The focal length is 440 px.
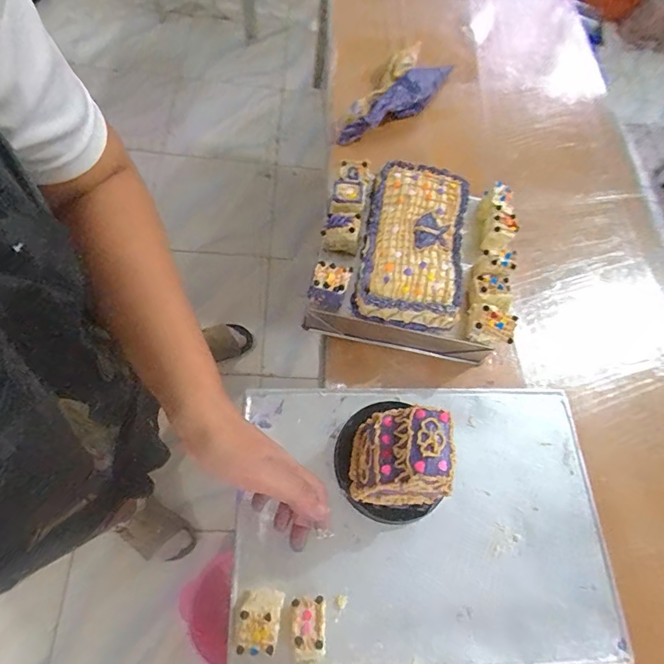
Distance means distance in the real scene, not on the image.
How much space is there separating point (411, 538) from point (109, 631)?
904mm

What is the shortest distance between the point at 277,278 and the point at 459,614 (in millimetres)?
1114

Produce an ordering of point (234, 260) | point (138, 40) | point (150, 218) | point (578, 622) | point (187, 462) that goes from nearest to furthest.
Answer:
point (150, 218), point (578, 622), point (187, 462), point (234, 260), point (138, 40)

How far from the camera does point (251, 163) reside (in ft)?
5.146

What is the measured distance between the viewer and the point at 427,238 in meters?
0.449

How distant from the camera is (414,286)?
0.433 meters

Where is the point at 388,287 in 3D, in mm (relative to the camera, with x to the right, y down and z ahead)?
(56, -44, 432)

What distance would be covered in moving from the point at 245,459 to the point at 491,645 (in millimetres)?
286

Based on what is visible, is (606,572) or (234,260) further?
(234,260)

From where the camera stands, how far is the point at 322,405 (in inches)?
18.09

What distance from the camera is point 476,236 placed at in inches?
19.65

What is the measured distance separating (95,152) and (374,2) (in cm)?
72.6

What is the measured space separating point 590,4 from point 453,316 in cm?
196.7

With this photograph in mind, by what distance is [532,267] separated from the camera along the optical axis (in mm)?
560

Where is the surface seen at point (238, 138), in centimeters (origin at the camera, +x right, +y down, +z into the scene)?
(-35.1, -72.7, 164.5)

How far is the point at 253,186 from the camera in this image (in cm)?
153.7

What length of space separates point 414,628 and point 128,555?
0.855 meters

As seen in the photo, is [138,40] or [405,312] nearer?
[405,312]

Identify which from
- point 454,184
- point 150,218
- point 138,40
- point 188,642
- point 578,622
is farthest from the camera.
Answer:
point 138,40

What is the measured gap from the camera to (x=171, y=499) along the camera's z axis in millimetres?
1033

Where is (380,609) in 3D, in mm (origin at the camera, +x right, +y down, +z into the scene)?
(43, 248, 391)

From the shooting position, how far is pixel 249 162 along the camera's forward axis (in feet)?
5.179

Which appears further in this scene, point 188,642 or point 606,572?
point 188,642
